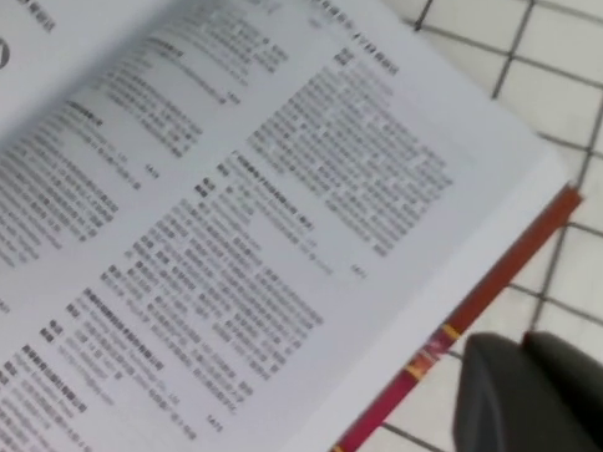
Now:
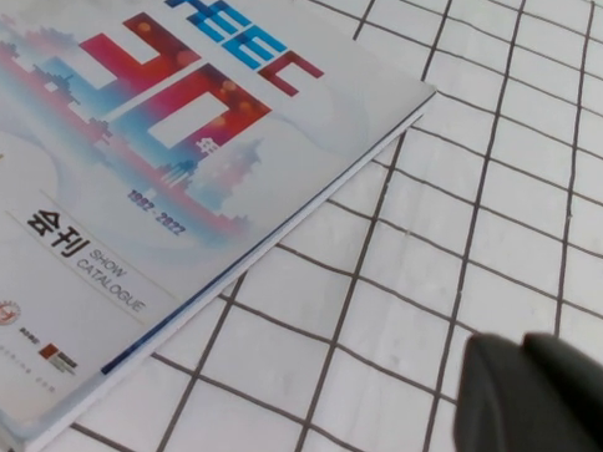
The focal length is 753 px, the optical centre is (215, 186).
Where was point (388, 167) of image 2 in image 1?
[532, 295]
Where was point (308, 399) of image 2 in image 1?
out of view
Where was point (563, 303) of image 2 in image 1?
out of view
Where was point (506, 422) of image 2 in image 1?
on the gripper
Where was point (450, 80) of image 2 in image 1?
out of view
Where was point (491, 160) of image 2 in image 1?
out of view
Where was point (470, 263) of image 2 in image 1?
out of view
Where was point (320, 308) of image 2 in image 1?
out of view
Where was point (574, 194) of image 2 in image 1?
out of view
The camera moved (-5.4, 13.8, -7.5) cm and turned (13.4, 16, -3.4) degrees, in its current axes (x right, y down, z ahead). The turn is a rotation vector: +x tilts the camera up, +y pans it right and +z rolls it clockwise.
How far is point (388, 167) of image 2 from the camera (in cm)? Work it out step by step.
Match in image 1: (532, 295)
Lens distortion: small
With the camera's turn undone = (532, 295) rotated by (-13.4, -16, 3.4) degrees = (305, 483)
Shift in y = 483 - 167 = 316 px
Pixels from centre = 483 - 186 = 297 px
Depth = (focal length × move down - pixels from centre × move ahead) / shift = (753 × 13.8 - 297 × (-7.5)) / 316 = (10391.4 - (-2227.5)) / 316 = 12618.9 / 316 = 39.9 cm
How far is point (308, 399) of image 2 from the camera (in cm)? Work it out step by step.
Match in image 1: out of view, so can't triangulate
Estimated depth ≈ 30.5 cm
